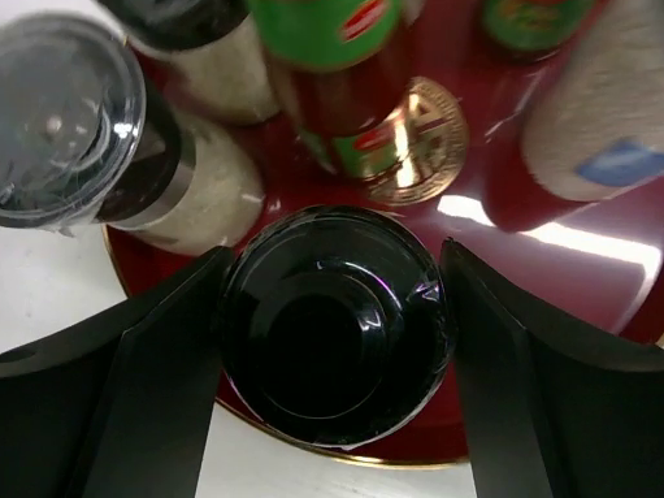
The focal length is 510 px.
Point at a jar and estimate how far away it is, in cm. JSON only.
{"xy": [59, 139], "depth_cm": 13.7}
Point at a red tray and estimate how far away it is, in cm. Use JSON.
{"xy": [619, 263], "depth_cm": 24.3}
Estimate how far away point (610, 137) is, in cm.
17.1
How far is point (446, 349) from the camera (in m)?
0.114
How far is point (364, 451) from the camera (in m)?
0.219
